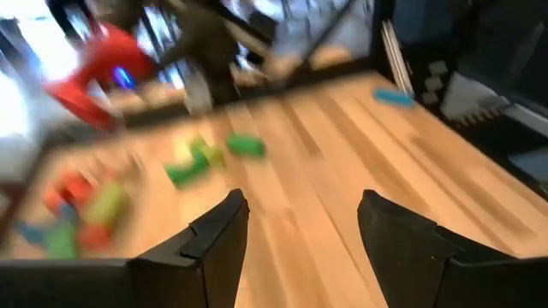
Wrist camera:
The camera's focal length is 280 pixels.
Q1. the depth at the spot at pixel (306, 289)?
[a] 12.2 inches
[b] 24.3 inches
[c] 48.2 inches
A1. [a]

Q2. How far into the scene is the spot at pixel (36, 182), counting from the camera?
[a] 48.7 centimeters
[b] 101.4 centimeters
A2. [a]

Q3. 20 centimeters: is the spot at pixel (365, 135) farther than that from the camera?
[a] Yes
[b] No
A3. [a]

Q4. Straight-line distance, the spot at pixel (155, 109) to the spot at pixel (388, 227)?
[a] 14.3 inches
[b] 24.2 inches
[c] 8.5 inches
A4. [b]

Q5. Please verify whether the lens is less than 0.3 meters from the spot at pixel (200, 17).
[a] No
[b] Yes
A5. [b]

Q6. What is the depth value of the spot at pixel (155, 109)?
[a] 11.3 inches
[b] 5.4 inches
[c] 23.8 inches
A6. [c]

